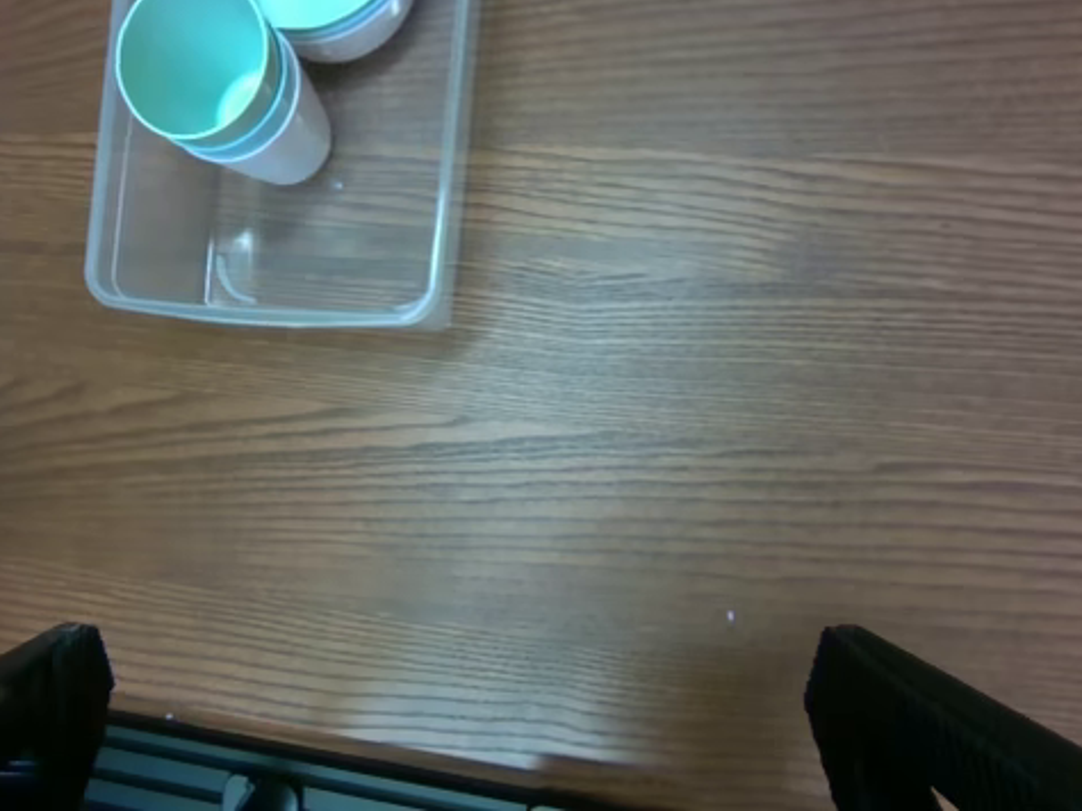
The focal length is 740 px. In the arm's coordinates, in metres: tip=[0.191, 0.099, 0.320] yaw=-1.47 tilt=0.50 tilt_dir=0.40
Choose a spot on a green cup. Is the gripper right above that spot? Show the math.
Green cup: at (197, 58)
Spot straight below the gripper: (540, 484)
Error right in the picture: about -0.170 m
Error up in the picture: about 0.218 m
Picture right, in the arm's axes = (cos(yaw), sin(yaw)) = (cos(-1.47), sin(-1.47)) = (0.101, -0.995)
Picture up, in the arm's axes = (-sin(yaw), cos(yaw)) = (0.995, 0.101)
Move = error right * picture right + error up * picture up = -0.170 * (0.101, -0.995) + 0.218 * (0.995, 0.101) = (0.200, 0.191) m
Goal = tip + move = (0.191, 0.099) + (0.200, 0.191) = (0.391, 0.290) m
Length of the move = sqrt(0.200^2 + 0.191^2) = 0.277 m
Lined up (within 0.02 m)? 0.277 >= 0.02, so no
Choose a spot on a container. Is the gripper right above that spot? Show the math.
Container: at (222, 249)
Spot straight below the gripper: (540, 484)
Error right in the picture: about -0.201 m
Error up in the picture: about 0.144 m
Picture right, in the arm's axes = (cos(yaw), sin(yaw)) = (cos(-1.47), sin(-1.47)) = (0.101, -0.995)
Picture up, in the arm's axes = (-sin(yaw), cos(yaw)) = (0.995, 0.101)
Move = error right * picture right + error up * picture up = -0.201 * (0.101, -0.995) + 0.144 * (0.995, 0.101) = (0.123, 0.215) m
Goal = tip + move = (0.191, 0.099) + (0.123, 0.215) = (0.314, 0.314) m
Length of the move = sqrt(0.123^2 + 0.215^2) = 0.248 m
Lined up (within 0.02 m)? 0.248 >= 0.02, so no
